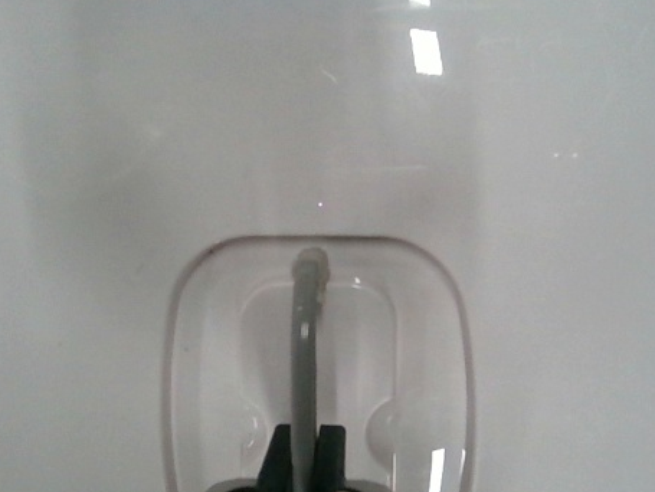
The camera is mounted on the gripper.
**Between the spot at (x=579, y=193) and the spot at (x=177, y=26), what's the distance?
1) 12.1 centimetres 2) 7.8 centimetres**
1) 12.1 centimetres

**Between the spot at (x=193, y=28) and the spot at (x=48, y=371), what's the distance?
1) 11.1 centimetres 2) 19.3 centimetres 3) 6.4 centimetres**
1) 11.1 centimetres

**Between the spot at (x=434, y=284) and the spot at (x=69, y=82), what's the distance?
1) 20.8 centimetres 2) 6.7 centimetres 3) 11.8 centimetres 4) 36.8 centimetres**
3) 11.8 centimetres

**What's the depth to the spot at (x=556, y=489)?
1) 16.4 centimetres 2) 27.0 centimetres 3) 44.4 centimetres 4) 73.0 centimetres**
1) 16.4 centimetres

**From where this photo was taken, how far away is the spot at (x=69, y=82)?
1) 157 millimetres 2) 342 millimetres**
1) 157 millimetres

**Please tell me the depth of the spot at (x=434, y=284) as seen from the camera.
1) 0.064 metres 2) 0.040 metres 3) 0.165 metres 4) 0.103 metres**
3) 0.165 metres

